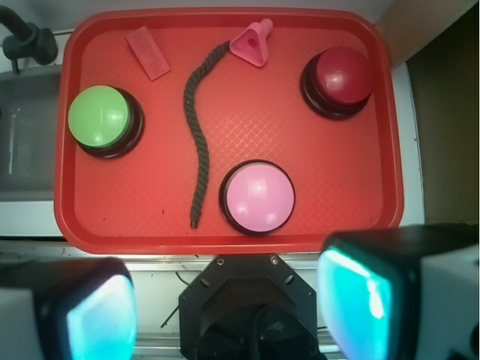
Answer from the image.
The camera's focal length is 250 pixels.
Prompt: 2.7 inches of clearance, enough for the block @ [148, 53]? Write 1 for yes and 0 for no.
Response: 1

